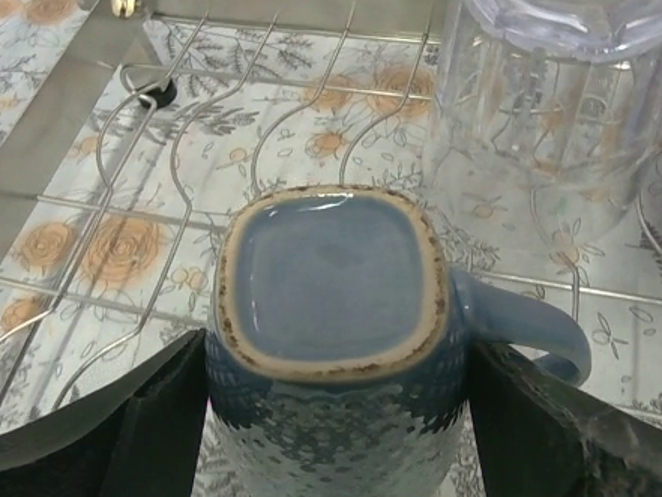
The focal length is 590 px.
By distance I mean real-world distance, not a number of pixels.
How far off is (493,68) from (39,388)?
0.753ft

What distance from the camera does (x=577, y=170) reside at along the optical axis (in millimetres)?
182

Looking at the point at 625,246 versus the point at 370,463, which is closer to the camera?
the point at 370,463

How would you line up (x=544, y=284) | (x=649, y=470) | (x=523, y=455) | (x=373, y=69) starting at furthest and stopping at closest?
(x=373, y=69), (x=544, y=284), (x=523, y=455), (x=649, y=470)

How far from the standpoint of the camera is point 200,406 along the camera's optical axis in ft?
0.433

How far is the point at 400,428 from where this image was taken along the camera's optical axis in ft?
0.352

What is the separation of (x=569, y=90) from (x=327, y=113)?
0.184 metres

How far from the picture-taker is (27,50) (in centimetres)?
39.0

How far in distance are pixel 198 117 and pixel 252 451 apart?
0.254 meters

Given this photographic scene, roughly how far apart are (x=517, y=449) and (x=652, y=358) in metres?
0.164

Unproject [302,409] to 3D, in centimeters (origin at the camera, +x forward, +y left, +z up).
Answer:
(10.0, 0.5, -2.8)

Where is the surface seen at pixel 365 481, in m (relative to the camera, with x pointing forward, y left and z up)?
(0.119, -0.007, -0.048)

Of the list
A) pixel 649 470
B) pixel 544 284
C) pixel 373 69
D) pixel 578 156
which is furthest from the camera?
pixel 373 69

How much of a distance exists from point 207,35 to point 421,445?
32.6 cm

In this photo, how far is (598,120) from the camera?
0.165 metres

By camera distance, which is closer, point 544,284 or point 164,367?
point 164,367

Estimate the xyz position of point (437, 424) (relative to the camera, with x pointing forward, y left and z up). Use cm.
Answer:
(11.6, -2.1, -3.5)

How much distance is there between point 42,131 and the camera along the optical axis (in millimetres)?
253

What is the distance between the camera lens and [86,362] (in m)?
0.264

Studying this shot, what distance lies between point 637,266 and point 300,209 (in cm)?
20.1

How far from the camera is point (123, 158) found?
1.068ft

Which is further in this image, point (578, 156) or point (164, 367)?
point (578, 156)

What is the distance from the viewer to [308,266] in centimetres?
10.7
